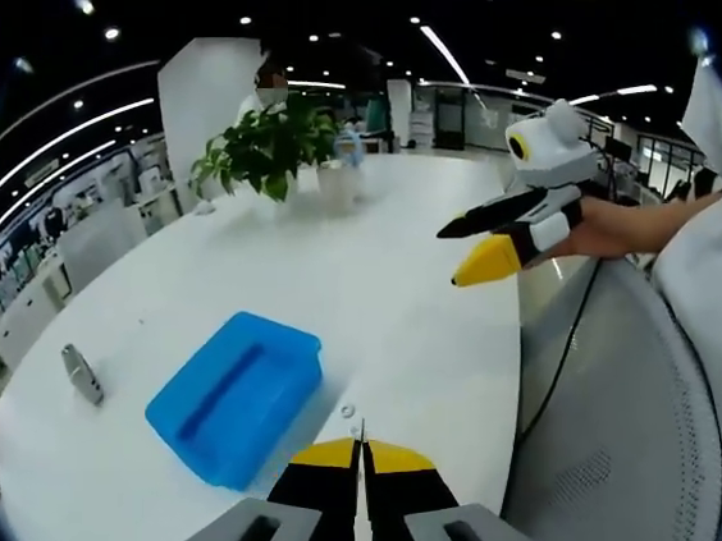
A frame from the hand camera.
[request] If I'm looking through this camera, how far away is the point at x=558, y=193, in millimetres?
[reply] Looks like 167 millimetres.
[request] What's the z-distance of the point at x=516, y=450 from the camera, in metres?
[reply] Roughly 0.191 metres.
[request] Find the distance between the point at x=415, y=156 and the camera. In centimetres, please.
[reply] Depth: 141.7 centimetres.
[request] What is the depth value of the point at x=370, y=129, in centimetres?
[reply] Roughly 166.3 centimetres.
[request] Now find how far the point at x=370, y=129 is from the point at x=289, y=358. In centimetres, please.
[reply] ~174.4 centimetres
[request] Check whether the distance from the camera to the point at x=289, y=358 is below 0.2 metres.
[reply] nope
